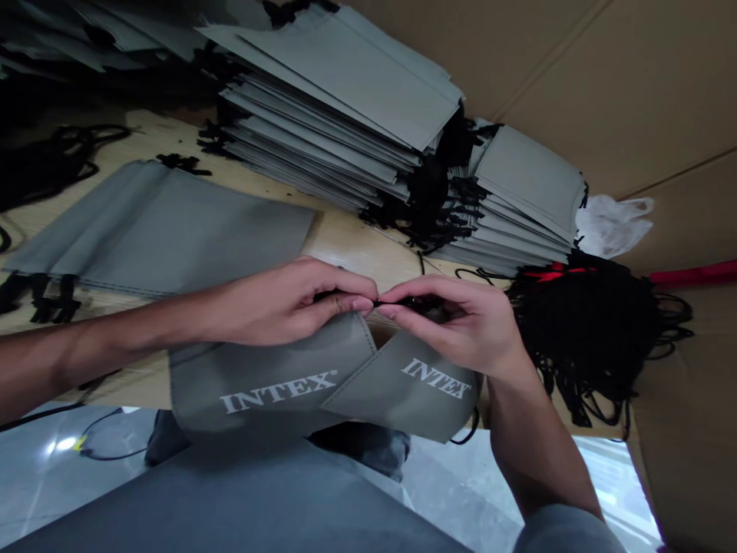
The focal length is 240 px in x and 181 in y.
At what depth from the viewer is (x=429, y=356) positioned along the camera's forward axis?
22.4 cm

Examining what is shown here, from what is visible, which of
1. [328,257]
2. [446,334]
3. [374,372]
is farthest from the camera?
[328,257]

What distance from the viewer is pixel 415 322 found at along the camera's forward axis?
18.6cm

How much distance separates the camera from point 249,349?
0.688ft

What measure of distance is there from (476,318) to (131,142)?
435 mm

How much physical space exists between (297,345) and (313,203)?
24.0cm

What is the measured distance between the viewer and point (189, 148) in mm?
305

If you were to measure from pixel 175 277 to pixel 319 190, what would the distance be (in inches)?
7.63

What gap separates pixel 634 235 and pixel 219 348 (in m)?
0.677

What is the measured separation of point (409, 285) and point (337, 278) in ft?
0.181

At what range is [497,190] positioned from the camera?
29.9 cm

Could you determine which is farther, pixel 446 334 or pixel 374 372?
pixel 374 372

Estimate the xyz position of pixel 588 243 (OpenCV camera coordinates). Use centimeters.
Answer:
(43.5, -8.7, 45.0)

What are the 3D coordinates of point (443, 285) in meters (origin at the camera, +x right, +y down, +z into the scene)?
(0.056, 0.009, 0.175)

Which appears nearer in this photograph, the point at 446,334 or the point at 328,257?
the point at 446,334

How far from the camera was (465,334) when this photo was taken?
174 mm

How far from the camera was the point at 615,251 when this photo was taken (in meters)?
0.436

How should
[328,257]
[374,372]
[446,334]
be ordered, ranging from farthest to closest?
[328,257]
[374,372]
[446,334]

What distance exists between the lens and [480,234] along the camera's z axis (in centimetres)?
29.3

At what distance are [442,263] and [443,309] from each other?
17.1 cm

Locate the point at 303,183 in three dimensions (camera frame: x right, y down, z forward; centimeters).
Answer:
(-7.7, -14.7, 29.4)

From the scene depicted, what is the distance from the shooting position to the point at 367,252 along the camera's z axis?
325 mm
